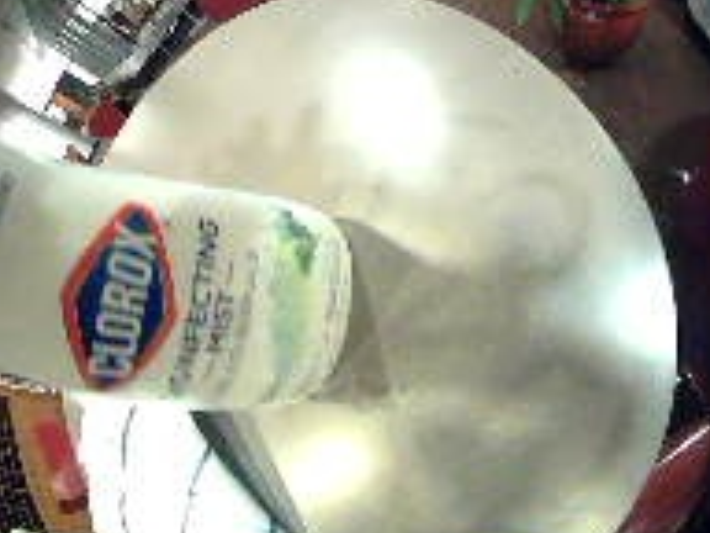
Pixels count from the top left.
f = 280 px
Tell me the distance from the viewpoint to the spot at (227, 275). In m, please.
I'd estimate 0.077 m.
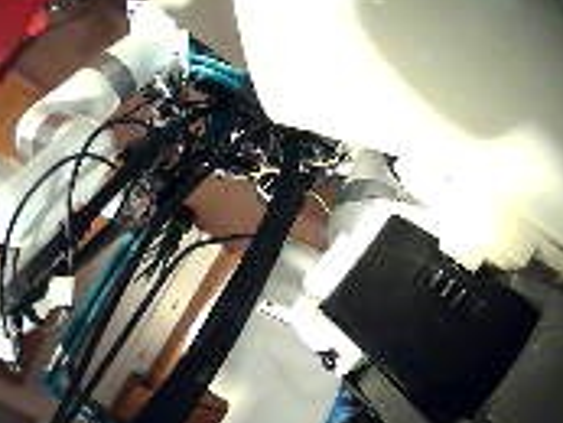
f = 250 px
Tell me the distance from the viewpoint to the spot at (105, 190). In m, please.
I'd estimate 0.253 m.
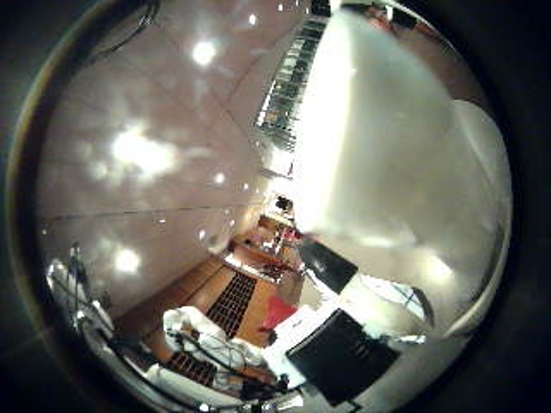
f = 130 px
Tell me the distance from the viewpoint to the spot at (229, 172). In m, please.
I'd estimate 3.888 m.
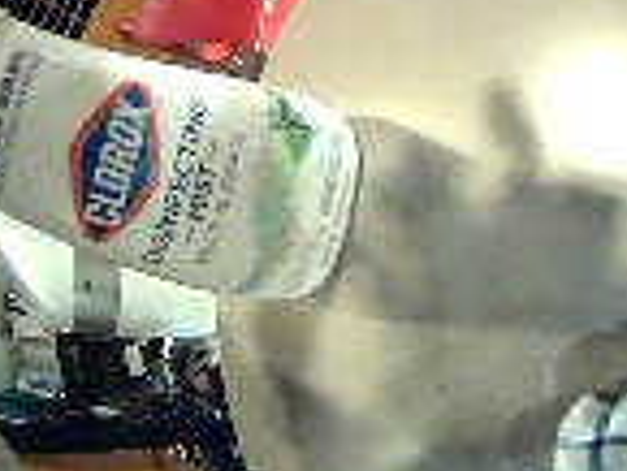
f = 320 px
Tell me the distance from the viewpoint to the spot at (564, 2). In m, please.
I'd estimate 0.084 m.
